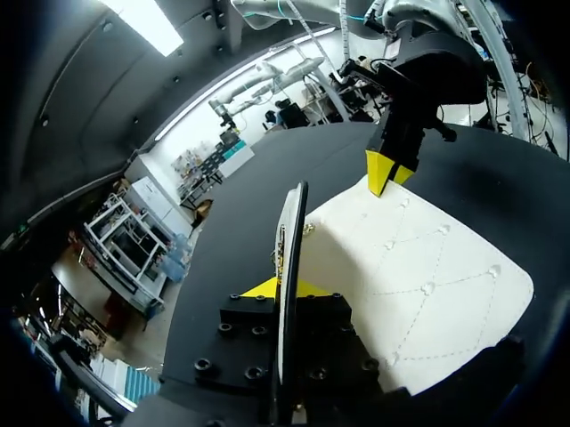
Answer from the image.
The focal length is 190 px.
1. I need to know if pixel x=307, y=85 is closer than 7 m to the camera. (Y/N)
Y
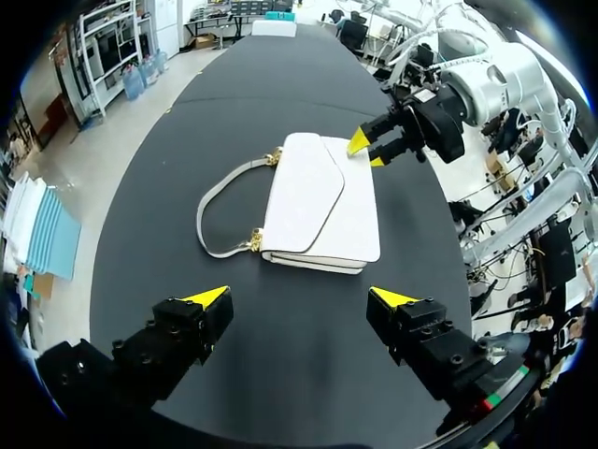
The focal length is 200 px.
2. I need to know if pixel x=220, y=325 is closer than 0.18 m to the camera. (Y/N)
Y
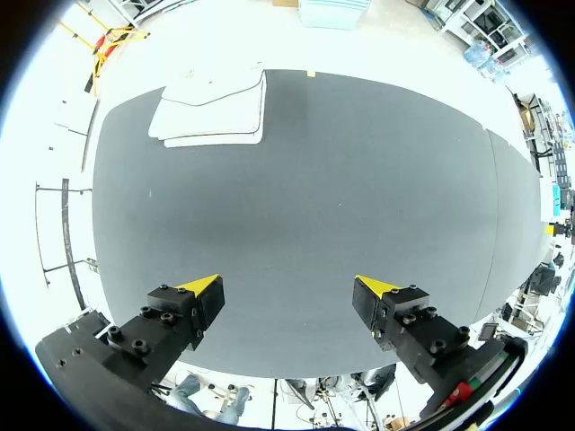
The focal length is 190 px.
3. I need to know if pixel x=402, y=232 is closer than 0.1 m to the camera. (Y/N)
N
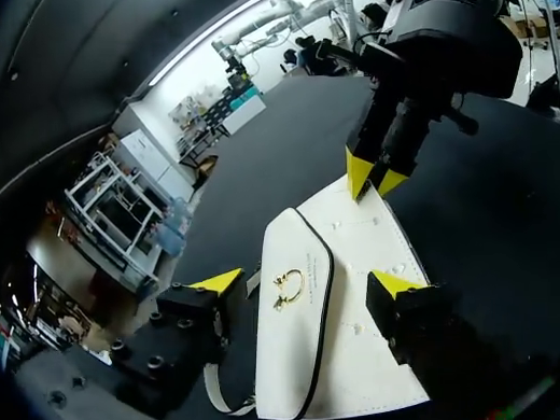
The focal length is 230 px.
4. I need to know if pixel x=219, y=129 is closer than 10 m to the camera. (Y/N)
Y
